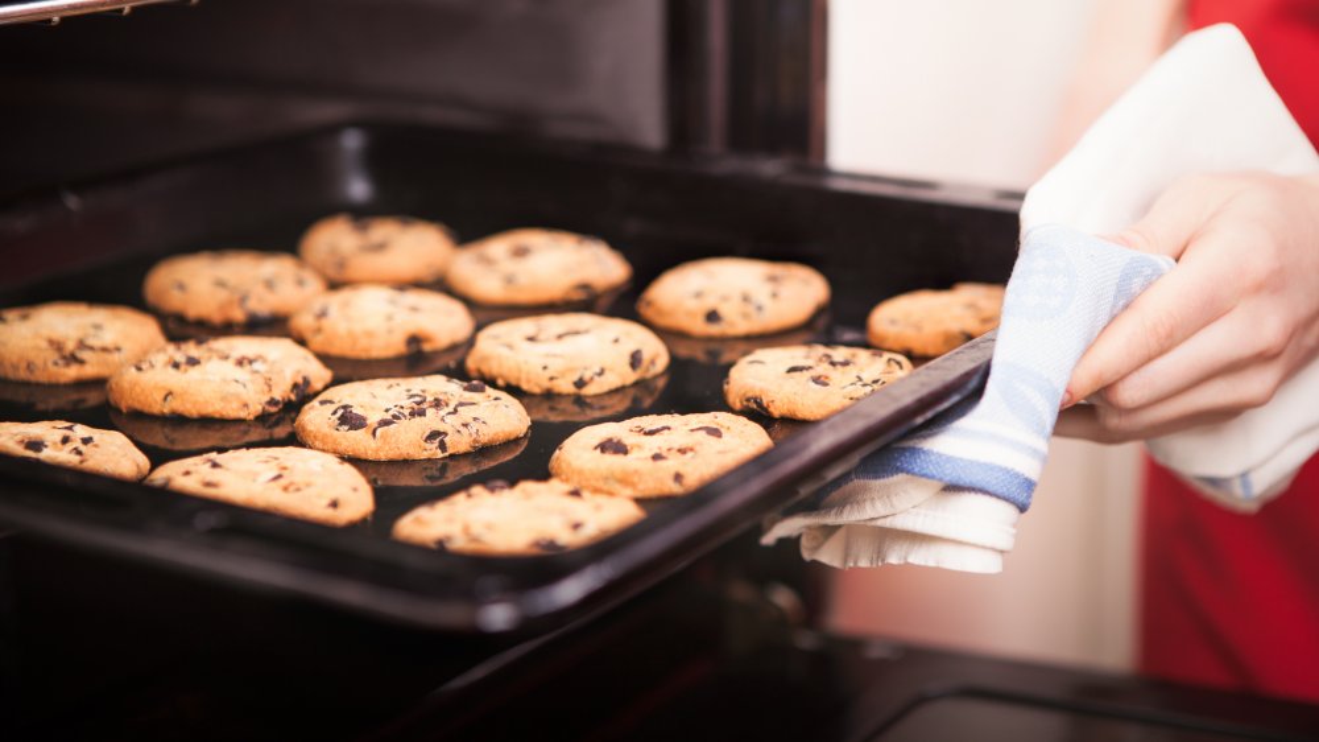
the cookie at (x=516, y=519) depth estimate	653 mm
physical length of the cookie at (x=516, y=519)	81 mm
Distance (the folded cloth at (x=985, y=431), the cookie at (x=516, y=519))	165 mm
